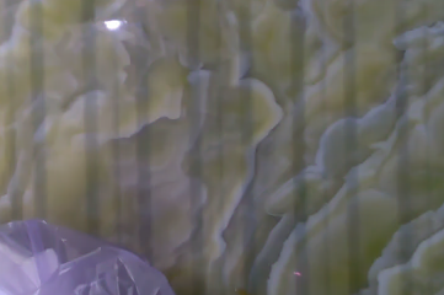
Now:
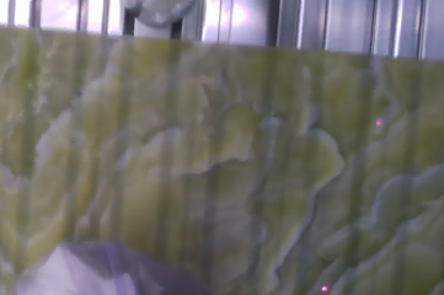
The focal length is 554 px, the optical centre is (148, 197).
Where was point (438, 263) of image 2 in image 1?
[393, 209]
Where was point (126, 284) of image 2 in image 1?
[49, 261]
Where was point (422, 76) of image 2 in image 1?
[355, 12]
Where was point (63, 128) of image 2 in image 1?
out of view
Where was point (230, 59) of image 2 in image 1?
[149, 11]
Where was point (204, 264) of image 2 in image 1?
[143, 236]
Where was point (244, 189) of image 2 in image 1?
[178, 150]
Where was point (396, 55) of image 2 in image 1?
out of view
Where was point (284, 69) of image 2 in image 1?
[208, 15]
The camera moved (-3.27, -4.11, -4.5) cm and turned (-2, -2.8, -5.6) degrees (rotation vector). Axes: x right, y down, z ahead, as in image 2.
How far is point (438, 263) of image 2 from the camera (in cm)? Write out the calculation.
Same point in image 1: (393, 209)
Lens distortion: small
With the camera's turn undone = (393, 209) rotated by (2, 2.8, 5.6) degrees = (424, 215)
Shift in y = 215 - 263 = -48 px
Pixels from centre = 215 - 197 = 18 px
Depth = (focal length * move down - pixels from centre * move ahead) / shift = (554 * (-4.11) - 18 * (-4.5)) / (-48) = (-2276.94 - (-81)) / (-48) = -2195.94 / (-48) = 45.7 cm
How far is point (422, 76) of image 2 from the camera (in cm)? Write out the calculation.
Same point in image 1: (355, 12)
Lens distortion: small
With the camera's turn undone = (355, 12) rotated by (2, 2.8, 5.6) degrees = (408, 9)
Shift in y = 9 - 76 = -67 px
Pixels from centre = 9 - 197 = -188 px
Depth = (focal length * move down - pixels from centre * move ahead) / shift = (554 * (-4.11) - (-188) * (-4.5)) / (-67) = (-2276.94 - 846) / (-67) = -3122.94 / (-67) = 46.6 cm
